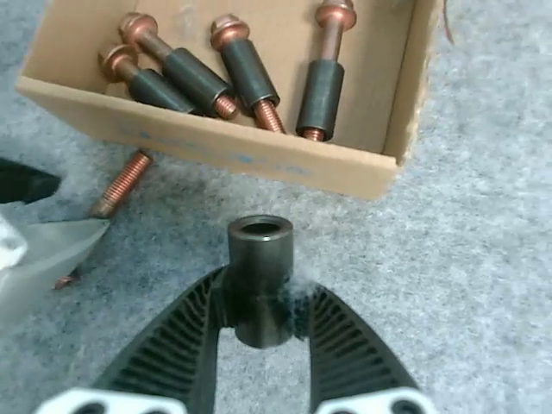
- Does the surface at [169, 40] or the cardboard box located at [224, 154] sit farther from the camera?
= surface at [169, 40]
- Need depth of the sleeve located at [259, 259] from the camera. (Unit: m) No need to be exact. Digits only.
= 0.10
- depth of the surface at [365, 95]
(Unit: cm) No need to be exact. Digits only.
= 19
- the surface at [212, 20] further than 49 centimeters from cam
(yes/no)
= No
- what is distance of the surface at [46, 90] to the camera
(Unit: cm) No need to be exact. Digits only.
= 15
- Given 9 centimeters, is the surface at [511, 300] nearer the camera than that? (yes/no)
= No
